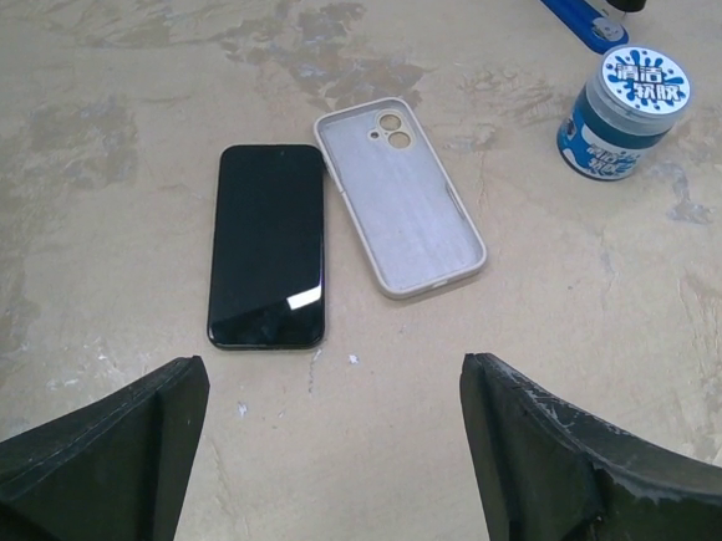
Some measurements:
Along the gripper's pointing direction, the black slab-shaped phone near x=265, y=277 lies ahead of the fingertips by 0.144 m.
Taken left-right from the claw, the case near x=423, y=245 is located 0.048 m right.
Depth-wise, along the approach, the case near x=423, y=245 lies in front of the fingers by 0.175 m.
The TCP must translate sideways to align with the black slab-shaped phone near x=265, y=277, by 0.054 m left.
